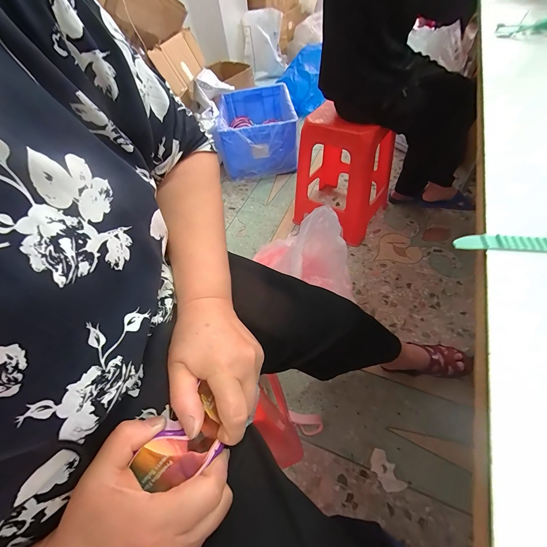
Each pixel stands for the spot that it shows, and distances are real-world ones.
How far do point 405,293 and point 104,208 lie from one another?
1.068 metres

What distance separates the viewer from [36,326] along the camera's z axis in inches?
5.95

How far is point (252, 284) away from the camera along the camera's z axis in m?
0.477

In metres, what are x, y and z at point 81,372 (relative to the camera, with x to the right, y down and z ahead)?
(-0.131, 0.068, 0.184)

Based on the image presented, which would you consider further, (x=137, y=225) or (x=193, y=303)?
(x=193, y=303)

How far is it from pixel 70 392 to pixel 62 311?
0.188 feet

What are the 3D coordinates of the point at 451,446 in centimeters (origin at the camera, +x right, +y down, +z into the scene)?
(48.0, 46.6, 72.5)

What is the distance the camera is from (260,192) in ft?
5.248

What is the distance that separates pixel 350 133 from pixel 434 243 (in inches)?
24.01

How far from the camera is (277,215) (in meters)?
1.375

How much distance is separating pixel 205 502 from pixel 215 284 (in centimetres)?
17.2

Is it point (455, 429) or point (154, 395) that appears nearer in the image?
point (154, 395)

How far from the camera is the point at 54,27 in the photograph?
16.3cm

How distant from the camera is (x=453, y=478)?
687 mm

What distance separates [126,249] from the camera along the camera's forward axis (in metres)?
0.203

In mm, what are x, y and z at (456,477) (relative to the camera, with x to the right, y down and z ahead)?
(467, 520, 685)

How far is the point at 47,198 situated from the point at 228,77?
2.357 metres

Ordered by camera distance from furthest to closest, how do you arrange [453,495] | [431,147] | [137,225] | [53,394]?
1. [431,147]
2. [453,495]
3. [137,225]
4. [53,394]

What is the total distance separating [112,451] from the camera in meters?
0.195

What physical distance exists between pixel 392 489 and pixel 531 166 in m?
1.034

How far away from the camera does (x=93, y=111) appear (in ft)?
0.613

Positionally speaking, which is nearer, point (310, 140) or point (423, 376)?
point (423, 376)

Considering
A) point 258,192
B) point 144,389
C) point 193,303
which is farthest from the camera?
point 258,192
